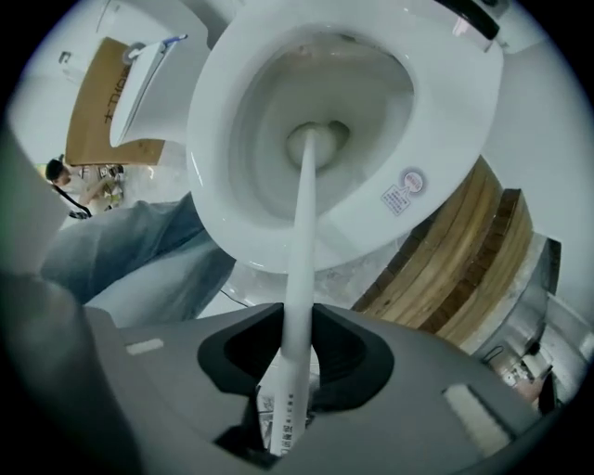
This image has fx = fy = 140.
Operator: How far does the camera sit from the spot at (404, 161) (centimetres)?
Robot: Around 10.6 centimetres.
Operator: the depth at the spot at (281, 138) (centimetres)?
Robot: I'd estimate 28.3 centimetres.
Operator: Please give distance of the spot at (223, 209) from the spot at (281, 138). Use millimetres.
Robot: Close to 232 millimetres.
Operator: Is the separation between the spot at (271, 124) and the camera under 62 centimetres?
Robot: yes
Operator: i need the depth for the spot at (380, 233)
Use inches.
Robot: Its depth is about 4.9 inches.
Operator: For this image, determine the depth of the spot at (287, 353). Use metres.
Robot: Depth: 0.091 metres.
